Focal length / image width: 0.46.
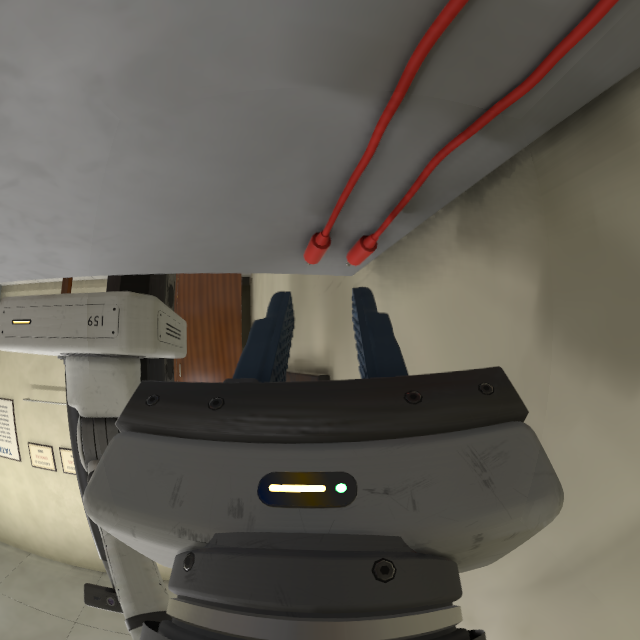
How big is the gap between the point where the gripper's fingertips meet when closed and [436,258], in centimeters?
9.1

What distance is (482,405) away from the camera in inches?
2.51

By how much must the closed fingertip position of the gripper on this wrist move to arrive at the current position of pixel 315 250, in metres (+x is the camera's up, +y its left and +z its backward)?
(0.036, 0.004, -0.020)

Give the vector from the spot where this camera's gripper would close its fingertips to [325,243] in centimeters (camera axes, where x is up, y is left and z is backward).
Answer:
(3.9, -0.2, -1.6)

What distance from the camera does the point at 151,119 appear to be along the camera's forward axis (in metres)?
0.073

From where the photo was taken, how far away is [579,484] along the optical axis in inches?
3.13

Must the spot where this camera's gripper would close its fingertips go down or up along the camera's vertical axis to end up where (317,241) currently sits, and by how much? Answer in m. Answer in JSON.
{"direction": "up", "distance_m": 0.040}

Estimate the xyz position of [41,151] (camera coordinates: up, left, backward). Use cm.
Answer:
(6.7, 11.0, -6.6)

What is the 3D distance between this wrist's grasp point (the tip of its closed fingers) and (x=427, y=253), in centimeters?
9.4

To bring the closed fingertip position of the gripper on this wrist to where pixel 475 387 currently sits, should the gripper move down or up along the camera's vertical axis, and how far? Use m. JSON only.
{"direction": "down", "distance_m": 0.026}

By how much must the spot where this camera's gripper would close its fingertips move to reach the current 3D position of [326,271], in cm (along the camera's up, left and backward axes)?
(3.6, -0.4, -10.3)

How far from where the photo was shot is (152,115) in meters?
0.071

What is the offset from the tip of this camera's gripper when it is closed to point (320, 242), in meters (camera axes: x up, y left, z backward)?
(0.039, 0.001, -0.014)

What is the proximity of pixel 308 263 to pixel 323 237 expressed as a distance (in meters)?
0.050

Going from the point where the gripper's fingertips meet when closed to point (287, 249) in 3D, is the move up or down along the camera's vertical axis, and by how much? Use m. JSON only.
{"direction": "up", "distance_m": 0.042}

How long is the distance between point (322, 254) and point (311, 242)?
1.3 centimetres

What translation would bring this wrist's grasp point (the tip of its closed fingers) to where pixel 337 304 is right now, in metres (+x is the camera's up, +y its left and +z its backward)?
(0.012, -0.022, -0.230)

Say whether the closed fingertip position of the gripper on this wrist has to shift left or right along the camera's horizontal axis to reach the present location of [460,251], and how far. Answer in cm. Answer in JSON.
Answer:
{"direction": "right", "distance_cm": 8.6}

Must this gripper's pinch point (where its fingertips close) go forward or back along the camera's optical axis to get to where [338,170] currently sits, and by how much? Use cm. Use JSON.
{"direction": "back", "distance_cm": 4.6}
